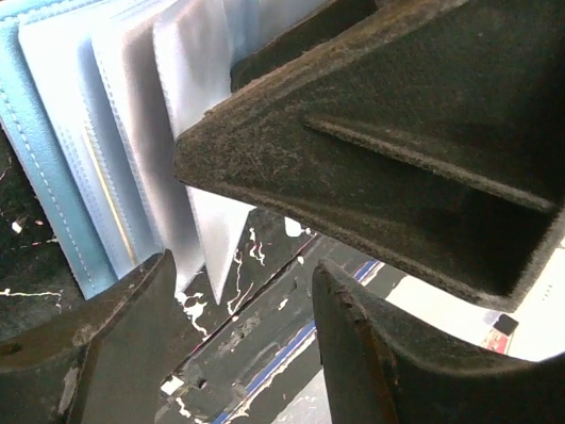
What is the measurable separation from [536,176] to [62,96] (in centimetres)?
11.6

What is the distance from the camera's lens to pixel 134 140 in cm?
13.4

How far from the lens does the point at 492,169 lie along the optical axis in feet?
0.291

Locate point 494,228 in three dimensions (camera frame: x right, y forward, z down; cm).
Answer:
(4.4, 10.1, 0.3)

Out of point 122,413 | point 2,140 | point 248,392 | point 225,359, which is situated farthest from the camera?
point 248,392

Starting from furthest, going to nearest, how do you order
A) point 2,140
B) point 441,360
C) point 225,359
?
point 225,359
point 2,140
point 441,360

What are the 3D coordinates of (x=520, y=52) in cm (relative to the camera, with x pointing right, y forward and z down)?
(4.2, 8.3, -2.8)

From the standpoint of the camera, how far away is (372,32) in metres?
0.082

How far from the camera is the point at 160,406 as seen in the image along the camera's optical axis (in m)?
0.227

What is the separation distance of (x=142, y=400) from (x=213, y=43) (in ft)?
0.340

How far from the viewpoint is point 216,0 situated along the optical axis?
0.137 metres

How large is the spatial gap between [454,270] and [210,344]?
0.530ft

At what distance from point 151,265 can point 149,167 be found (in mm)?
34

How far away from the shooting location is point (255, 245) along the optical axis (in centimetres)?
22.0

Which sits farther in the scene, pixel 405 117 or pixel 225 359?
pixel 225 359

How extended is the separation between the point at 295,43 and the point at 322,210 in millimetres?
71

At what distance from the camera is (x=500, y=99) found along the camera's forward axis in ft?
0.288

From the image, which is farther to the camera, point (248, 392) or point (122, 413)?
point (248, 392)

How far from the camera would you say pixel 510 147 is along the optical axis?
9.2cm

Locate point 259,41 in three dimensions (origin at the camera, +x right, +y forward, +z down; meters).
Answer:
(-0.008, 0.157, -0.059)

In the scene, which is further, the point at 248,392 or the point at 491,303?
the point at 248,392

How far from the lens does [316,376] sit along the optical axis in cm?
33.7

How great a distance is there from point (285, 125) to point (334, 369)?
2.29 inches
